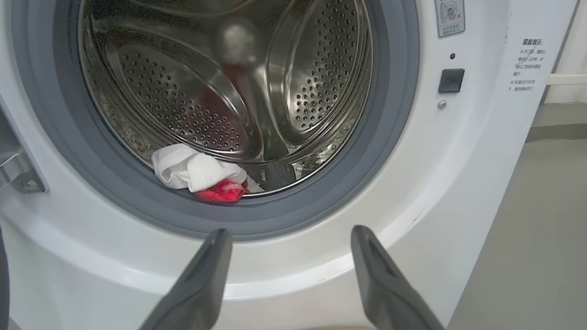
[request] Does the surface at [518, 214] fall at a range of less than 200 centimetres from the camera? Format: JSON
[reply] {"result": true}
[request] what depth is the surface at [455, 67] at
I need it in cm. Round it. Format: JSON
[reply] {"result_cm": 28}
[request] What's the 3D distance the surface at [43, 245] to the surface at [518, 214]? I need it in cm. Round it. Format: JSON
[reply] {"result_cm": 97}
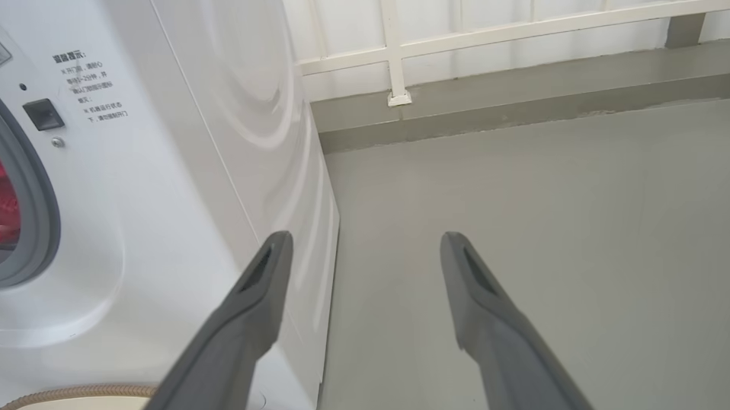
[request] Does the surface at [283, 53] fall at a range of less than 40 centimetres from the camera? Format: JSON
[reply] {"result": false}
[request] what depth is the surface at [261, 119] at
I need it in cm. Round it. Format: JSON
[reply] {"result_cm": 41}
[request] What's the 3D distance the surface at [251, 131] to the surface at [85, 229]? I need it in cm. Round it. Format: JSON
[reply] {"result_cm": 17}
